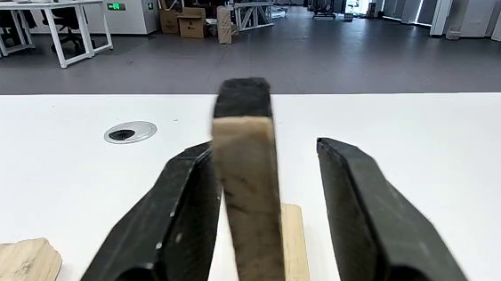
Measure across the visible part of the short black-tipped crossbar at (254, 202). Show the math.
Actual size ≈ 1.3 cm
Edge pixels: (226, 205), (279, 200)
Apparent size = sqrt((279 - 226)^2 + (205 - 200)^2) = 53 px
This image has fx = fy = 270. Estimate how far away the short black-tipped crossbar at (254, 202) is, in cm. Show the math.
Distance from the camera = focal length * actual size / apparent size = 270 * 1.3 / 53 = 6.6 cm
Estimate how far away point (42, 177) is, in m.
0.253
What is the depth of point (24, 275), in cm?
14.4
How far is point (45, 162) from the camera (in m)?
0.274
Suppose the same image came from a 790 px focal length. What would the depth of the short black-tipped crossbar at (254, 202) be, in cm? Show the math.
Distance from the camera = focal length * actual size / apparent size = 790 * 1.3 / 53 = 19.4 cm
